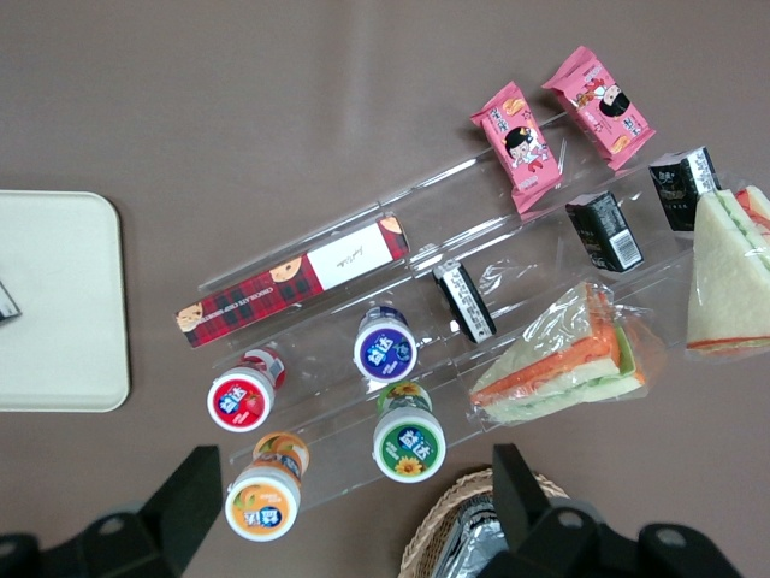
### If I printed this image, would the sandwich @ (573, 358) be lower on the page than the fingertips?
no

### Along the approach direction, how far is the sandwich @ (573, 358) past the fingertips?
18.0 centimeters

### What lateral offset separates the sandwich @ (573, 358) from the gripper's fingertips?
14.1 centimeters right

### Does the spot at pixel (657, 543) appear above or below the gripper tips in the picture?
below

